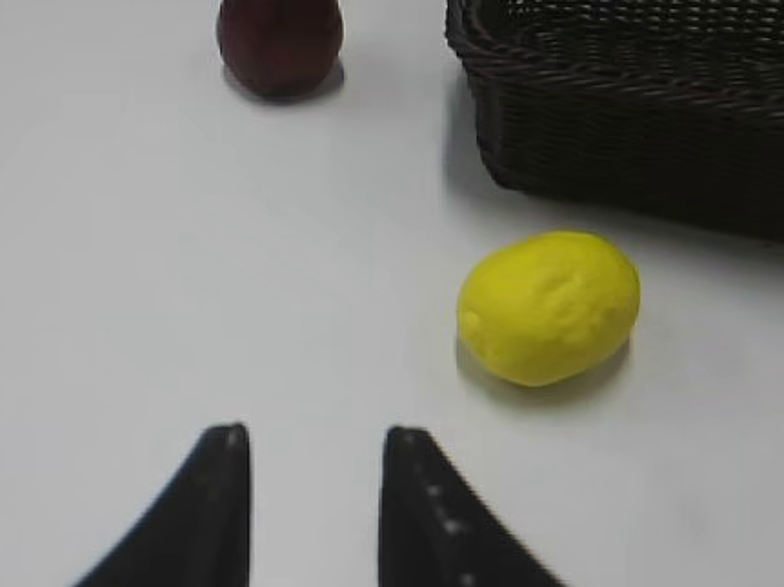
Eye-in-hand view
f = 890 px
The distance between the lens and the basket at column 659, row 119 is 0.386 metres.
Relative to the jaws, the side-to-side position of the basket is 0.152 metres right.
